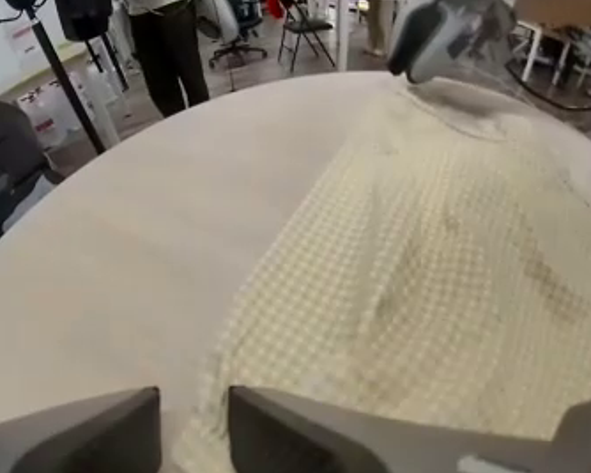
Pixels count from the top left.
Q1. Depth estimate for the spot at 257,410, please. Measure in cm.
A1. Depth: 8.9 cm.

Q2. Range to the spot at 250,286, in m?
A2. Approximately 0.149 m.

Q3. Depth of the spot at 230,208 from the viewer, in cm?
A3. The camera is 18.8 cm from the spot at 230,208.

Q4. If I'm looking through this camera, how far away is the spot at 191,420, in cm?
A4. 10.0 cm.

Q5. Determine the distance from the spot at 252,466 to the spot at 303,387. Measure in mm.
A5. They're about 43 mm apart.

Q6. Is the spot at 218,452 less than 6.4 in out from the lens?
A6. yes

